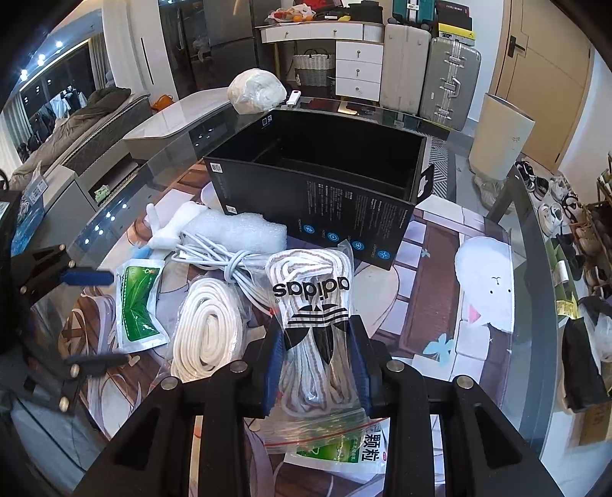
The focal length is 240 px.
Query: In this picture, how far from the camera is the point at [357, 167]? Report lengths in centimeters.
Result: approximately 24.4 centimeters
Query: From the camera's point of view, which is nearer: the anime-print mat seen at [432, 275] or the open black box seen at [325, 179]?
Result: the open black box
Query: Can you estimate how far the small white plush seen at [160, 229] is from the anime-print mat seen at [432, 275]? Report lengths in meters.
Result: approximately 0.268 meters
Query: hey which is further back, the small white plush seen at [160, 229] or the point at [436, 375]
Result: the small white plush seen at [160, 229]
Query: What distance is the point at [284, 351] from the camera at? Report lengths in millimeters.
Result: approximately 104 millimeters
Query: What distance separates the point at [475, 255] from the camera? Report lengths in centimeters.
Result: approximately 19.6 centimeters
